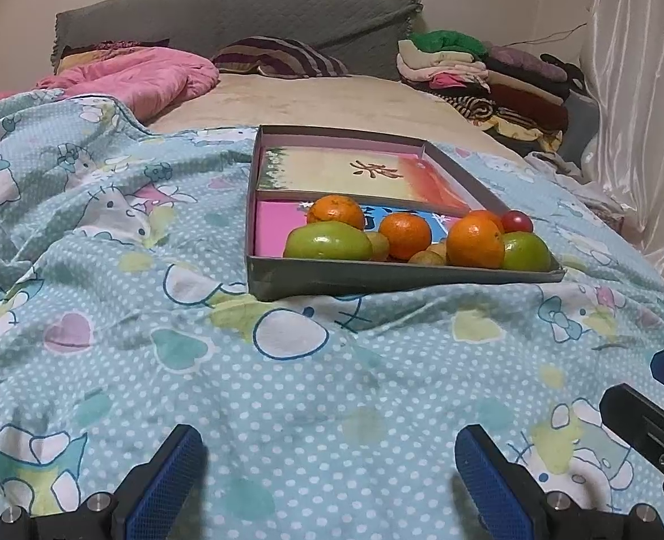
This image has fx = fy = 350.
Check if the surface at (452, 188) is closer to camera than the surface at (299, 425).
nope
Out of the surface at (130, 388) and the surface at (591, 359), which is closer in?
the surface at (130, 388)
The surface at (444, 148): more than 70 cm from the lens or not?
nope
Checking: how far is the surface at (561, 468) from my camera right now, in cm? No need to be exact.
about 13 cm
